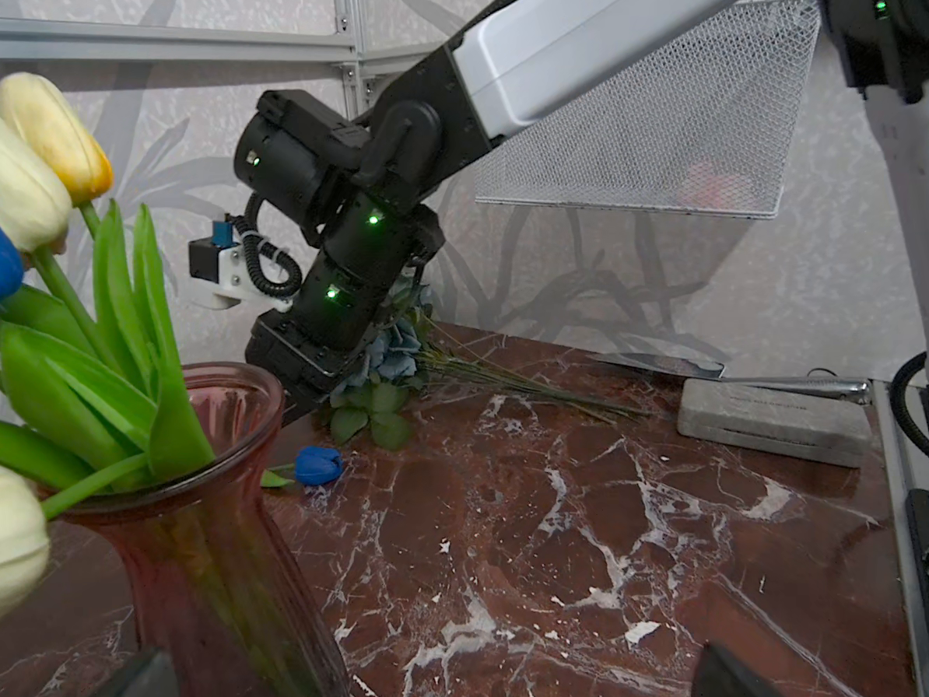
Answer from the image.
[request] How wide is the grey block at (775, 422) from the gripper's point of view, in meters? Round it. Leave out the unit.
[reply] 0.06
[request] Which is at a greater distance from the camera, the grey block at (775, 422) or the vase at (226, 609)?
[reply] grey block
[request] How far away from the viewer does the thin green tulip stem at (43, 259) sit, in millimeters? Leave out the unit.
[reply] 168
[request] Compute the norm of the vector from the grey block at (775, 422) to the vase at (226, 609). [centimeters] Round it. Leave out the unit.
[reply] 51
